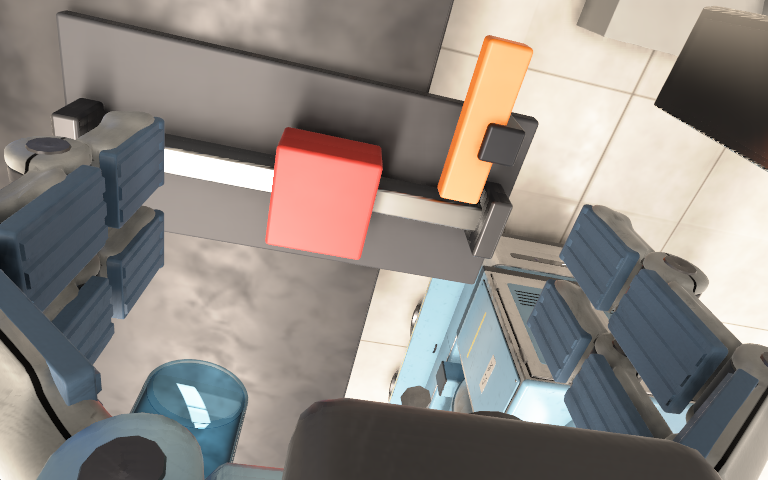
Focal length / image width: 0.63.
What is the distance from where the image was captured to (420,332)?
134.0cm

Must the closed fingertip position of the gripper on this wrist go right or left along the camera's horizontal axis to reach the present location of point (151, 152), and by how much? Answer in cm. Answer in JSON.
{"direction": "left", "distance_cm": 5.5}

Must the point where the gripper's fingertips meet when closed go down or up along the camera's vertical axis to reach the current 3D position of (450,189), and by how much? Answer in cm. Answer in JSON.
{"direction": "up", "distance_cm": 2.2}

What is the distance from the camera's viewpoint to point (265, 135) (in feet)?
0.84

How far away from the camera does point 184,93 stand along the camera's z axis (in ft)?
0.80

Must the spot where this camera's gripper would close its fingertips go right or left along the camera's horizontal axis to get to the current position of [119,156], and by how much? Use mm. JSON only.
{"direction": "left", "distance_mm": 54}

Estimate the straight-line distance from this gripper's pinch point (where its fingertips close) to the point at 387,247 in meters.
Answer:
0.15

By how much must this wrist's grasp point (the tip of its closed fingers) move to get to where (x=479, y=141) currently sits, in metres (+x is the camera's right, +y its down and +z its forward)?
(0.048, -0.043, 0.074)

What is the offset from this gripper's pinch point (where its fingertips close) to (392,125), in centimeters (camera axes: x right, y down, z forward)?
(0.9, -5.8, 10.7)

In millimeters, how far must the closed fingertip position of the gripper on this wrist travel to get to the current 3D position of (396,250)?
149

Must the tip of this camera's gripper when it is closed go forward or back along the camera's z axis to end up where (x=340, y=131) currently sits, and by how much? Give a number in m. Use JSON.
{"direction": "forward", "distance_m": 0.108}

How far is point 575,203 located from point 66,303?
4.445ft

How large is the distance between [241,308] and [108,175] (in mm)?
233

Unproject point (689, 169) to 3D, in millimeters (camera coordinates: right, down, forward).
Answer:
(798, -184, 1279)

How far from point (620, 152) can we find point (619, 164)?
1.31 inches

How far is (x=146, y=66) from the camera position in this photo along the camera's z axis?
23.7cm

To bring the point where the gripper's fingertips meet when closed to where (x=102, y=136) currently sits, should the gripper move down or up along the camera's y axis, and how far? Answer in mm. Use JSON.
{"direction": "up", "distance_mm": 21}

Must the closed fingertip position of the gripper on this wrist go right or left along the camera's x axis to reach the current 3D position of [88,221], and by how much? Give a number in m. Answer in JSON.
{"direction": "left", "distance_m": 0.054}

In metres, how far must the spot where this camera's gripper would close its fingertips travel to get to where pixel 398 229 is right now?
0.14

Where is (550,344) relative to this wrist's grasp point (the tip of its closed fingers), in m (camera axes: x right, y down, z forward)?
(0.056, 0.034, 0.002)
